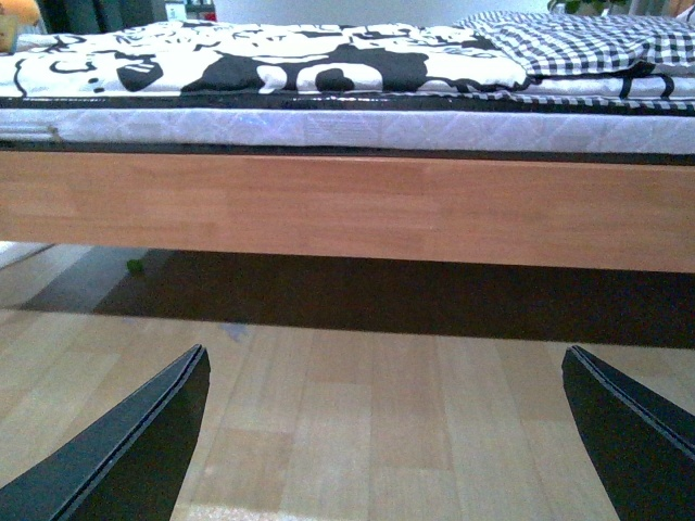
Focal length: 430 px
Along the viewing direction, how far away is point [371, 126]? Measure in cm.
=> 63.7 cm
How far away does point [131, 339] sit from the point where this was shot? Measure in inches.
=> 36.3 in
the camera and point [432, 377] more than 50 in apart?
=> Nope
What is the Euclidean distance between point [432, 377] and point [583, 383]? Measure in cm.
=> 77.1 cm
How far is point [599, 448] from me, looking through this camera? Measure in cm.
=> 8.8 cm
